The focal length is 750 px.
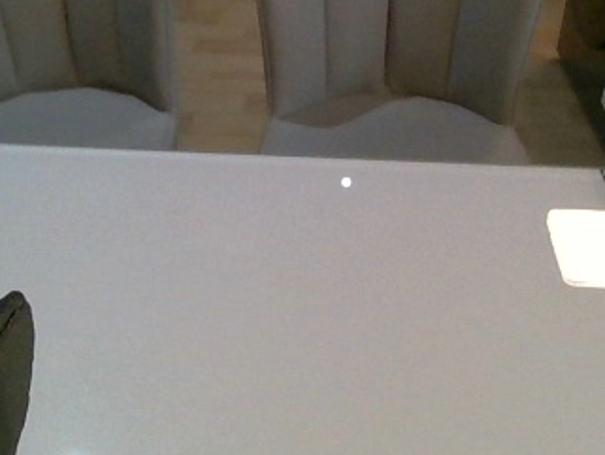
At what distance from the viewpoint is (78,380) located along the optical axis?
0.539 metres

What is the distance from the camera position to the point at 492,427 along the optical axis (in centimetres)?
51.2

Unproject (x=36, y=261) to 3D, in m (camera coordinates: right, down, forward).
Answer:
(-0.229, 0.029, 0.645)

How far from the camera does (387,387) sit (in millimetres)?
539

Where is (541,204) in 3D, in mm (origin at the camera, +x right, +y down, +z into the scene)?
(222, -22, 705)

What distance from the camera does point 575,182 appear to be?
736mm

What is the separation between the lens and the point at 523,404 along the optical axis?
0.528 m

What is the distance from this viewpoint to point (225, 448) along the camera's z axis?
1.627 feet

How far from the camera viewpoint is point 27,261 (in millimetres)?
645

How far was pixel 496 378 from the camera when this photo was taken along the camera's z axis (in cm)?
54.7

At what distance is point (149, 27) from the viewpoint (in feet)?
3.855

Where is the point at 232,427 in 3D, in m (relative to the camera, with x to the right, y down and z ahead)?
(-0.046, 0.131, 0.510)
